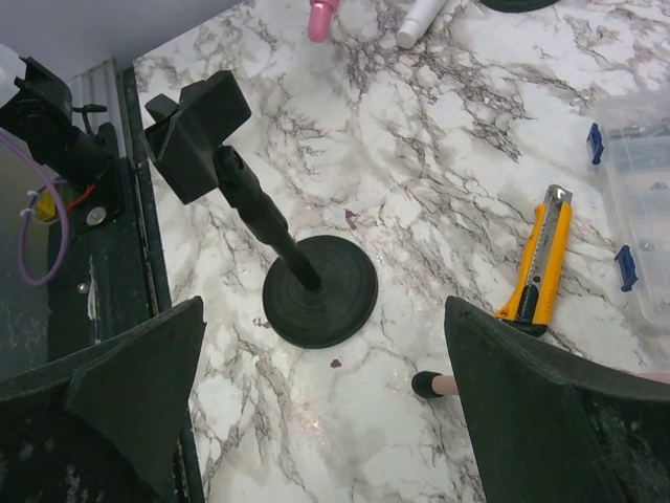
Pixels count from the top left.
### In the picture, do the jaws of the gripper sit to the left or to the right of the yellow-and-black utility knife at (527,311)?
left

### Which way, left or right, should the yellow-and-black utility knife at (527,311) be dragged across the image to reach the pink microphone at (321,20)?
left

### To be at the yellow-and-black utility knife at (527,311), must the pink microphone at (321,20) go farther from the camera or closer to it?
closer

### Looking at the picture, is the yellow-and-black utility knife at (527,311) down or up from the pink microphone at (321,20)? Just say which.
down

